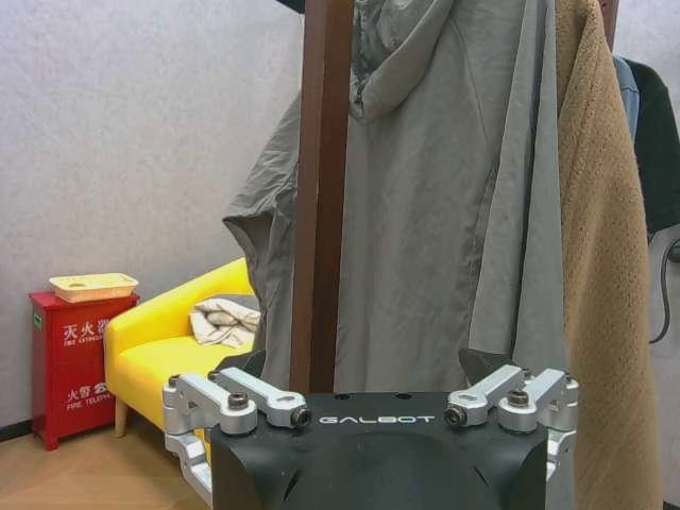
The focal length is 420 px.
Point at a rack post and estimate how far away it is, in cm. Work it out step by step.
Location: (323, 192)
Edge pixels: (297, 195), (343, 197)
Span in the image = √((343 − 297)² + (197 − 195)²) = 46 px
Real span ≈ 5.1 cm
Distance = focal length × real span ÷ span in the image = 420 × 5.1 ÷ 46 = 46.6 cm
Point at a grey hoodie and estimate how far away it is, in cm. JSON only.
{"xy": [446, 214], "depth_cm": 43.4}
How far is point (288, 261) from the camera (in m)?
0.601
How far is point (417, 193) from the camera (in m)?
0.449
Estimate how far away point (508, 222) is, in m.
0.361
